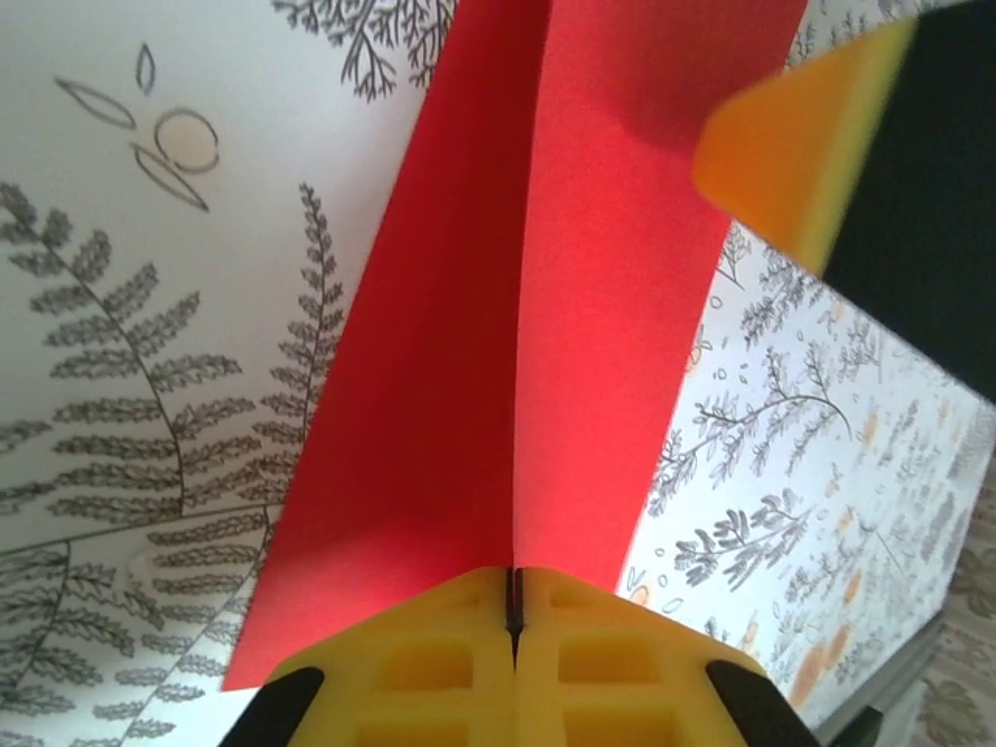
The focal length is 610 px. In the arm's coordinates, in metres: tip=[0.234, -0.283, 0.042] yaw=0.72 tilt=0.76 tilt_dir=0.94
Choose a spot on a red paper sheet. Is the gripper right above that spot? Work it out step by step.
Red paper sheet: pixel (399, 505)
Going straight down, the gripper lands at: (417, 530)
Error right in the picture ≈ -0.003 m
Error up in the picture ≈ 0.005 m
Picture right, in the arm's axes = (cos(yaw), sin(yaw)) = (cos(0.72), sin(0.72)) = (0.752, 0.659)
Picture up, in the arm's axes = (-sin(yaw), cos(yaw)) = (-0.659, 0.752)
Move = error right * picture right + error up * picture up = -0.003 * (0.752, 0.659) + 0.005 * (-0.659, 0.752) = (-0.006, 0.002) m
Goal = tip + move = (0.234, -0.283) + (-0.006, 0.002) = (0.228, -0.281) m
Length of the move = sqrt((-0.006)^2 + 0.002^2) = 0.006 m
Lined up (within 0.02 m)? 0.006 < 0.02, so yes
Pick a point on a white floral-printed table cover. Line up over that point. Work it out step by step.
White floral-printed table cover: pixel (203, 151)
Going straight down, the gripper lands at: (417, 530)
Error right in the picture ≈ -0.028 m
Error up in the picture ≈ 0.066 m
Picture right, in the arm's axes = (cos(yaw), sin(yaw)) = (cos(0.72), sin(0.72)) = (0.752, 0.659)
Picture up, in the arm's axes = (-sin(yaw), cos(yaw)) = (-0.659, 0.752)
Move = error right * picture right + error up * picture up = -0.028 * (0.752, 0.659) + 0.066 * (-0.659, 0.752) = (-0.065, 0.031) m
Goal = tip + move = (0.234, -0.283) + (-0.065, 0.031) = (0.169, -0.252) m
Length of the move = sqrt((-0.065)^2 + 0.031^2) = 0.072 m
Lined up already (within 0.02 m)? 0.072 >= 0.02, so no
